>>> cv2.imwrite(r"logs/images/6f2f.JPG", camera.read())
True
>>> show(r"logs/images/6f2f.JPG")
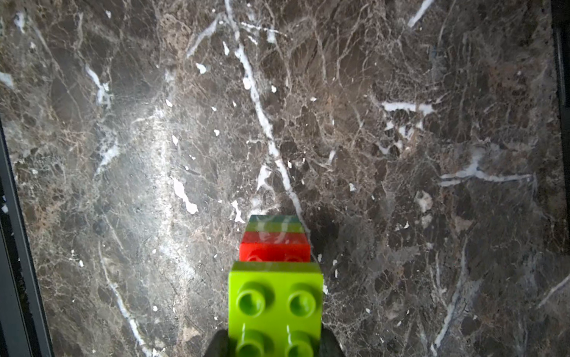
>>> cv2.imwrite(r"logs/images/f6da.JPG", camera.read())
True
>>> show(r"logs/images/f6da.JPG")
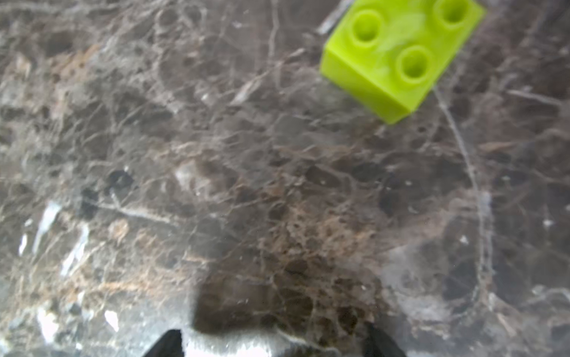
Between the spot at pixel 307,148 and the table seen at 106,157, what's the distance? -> 8.1 centimetres
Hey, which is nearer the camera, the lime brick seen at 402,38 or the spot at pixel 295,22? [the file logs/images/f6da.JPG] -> The lime brick seen at 402,38
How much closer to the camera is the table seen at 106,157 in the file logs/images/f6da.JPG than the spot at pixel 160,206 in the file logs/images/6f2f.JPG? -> 9.4 centimetres
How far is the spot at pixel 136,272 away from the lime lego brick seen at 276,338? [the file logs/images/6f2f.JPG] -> 17.2 centimetres
